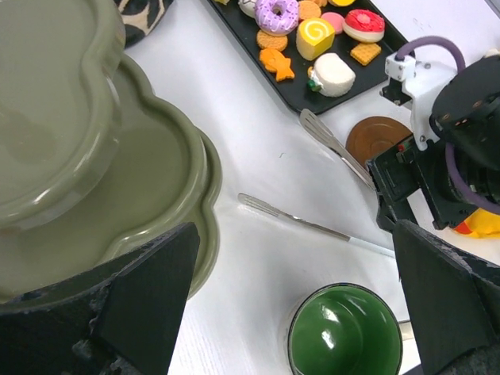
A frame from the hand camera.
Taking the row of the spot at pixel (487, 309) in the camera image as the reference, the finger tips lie above it.
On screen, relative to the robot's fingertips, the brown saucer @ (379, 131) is higher.
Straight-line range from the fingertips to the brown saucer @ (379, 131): 38.2 centimetres.
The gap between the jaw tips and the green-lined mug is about 27.0 centimetres.
